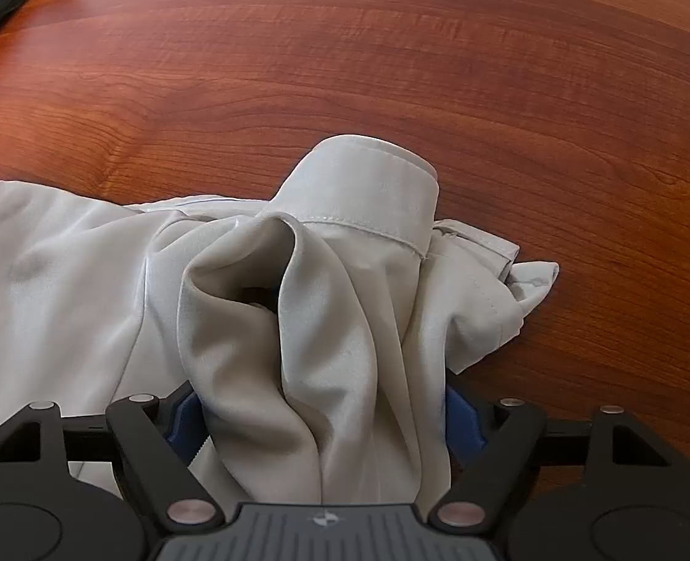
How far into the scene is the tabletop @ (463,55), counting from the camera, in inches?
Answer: 9.5 in.
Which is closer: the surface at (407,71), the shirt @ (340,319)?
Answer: The shirt @ (340,319).
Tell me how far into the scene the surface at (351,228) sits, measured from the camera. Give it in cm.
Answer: 13.9 cm.
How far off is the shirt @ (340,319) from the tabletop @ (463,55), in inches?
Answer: 7.9 in.
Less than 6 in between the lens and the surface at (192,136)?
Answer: No.
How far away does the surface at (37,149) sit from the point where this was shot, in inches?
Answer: 11.9 in.
